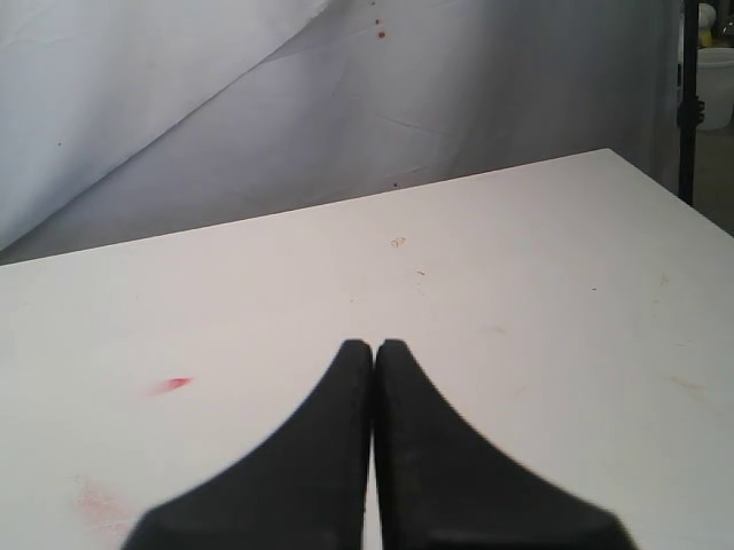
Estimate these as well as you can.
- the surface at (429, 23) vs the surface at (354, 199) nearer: The surface at (354, 199)
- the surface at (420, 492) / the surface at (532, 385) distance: 36 cm
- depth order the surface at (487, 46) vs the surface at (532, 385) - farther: The surface at (487, 46)
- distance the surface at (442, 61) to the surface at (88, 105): 57 cm
